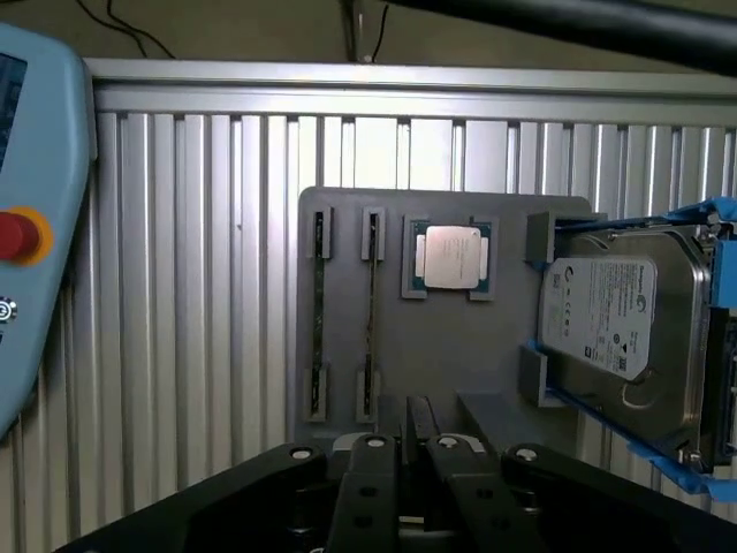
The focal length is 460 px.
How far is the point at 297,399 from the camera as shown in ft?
1.080

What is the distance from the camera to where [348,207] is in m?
0.318

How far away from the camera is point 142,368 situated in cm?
33.0

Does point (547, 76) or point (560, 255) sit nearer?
point (560, 255)

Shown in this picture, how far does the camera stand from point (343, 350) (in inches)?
12.72

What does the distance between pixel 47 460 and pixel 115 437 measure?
2.12 inches

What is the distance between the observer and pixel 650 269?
20.5 cm

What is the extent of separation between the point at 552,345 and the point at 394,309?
10.8 centimetres

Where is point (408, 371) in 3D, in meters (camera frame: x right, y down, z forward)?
(0.029, 0.064, 0.326)

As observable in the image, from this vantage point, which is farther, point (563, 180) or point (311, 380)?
point (563, 180)

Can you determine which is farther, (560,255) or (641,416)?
(560,255)

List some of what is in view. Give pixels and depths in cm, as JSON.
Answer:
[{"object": "hard drive", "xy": [617, 330], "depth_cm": 22.8}, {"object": "silver processor", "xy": [450, 257], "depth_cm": 30.8}]

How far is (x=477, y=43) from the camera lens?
106.3cm

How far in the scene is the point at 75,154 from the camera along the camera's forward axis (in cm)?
28.5

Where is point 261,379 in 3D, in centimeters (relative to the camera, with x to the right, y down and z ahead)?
(-7.8, 7.2, 33.4)

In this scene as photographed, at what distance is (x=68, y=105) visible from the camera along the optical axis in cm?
28.2

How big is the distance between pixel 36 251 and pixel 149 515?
0.276 metres

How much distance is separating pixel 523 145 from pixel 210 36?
1.131 meters
